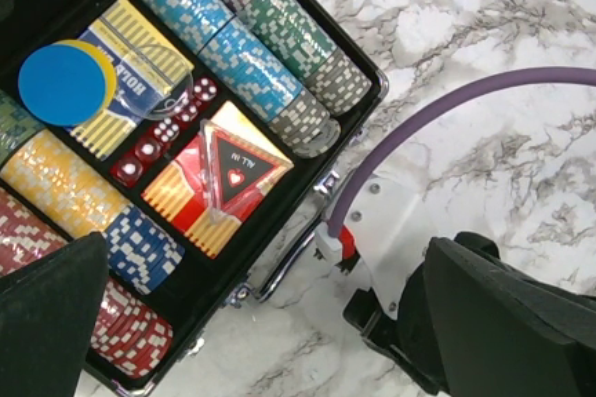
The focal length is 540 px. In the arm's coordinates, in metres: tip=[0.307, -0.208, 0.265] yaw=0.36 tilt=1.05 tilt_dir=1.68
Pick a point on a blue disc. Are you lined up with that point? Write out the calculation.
Blue disc: at (61, 83)
Where the gripper would land, going straight down: (145, 251)
Error right in the image ≈ -0.053 m
Error up in the image ≈ 0.101 m
Image right, in the arm's axes = (cos(yaw), sin(yaw)) = (cos(0.36), sin(0.36)) = (0.936, 0.352)
Image up, in the arm's axes = (-sin(yaw), cos(yaw)) = (-0.352, 0.936)
Move = error right × image right + error up × image up = -0.053 × (0.936, 0.352) + 0.101 × (-0.352, 0.936) = (-0.085, 0.076) m
Target = tip + move = (0.307, -0.208) + (-0.085, 0.076) = (0.222, -0.132) m
Distance to move = √((-0.085)² + 0.076²) = 0.114 m
Lined up (within 0.02 m)? 0.114 ≥ 0.02, so no
